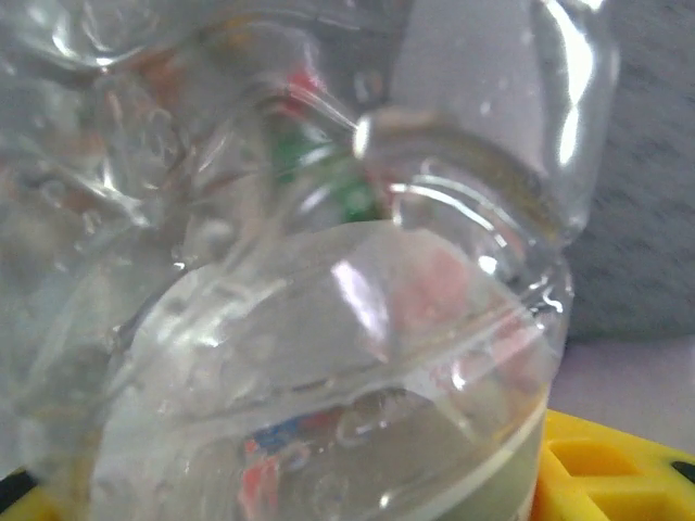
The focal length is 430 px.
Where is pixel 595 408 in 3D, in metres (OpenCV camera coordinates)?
(0.469, 0.285, 0.815)

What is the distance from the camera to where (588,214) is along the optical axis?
643 millimetres

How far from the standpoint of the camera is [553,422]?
0.074 m

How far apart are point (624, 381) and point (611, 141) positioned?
504 millimetres

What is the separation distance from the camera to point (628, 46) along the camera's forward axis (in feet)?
1.489

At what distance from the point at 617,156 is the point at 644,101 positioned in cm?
8.1

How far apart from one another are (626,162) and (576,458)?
2.009 ft

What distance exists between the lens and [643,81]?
478 millimetres

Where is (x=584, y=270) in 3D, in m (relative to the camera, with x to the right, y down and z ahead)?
(0.406, 0.017, 0.741)

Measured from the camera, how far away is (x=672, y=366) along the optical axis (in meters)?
0.774

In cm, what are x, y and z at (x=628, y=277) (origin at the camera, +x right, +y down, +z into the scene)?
(47.4, 2.8, 72.7)

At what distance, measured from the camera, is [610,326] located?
33.36 inches

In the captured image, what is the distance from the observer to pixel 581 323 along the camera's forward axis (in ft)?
2.839

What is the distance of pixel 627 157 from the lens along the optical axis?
556mm

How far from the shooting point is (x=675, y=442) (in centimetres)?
71.0

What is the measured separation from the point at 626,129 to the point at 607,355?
1.694ft
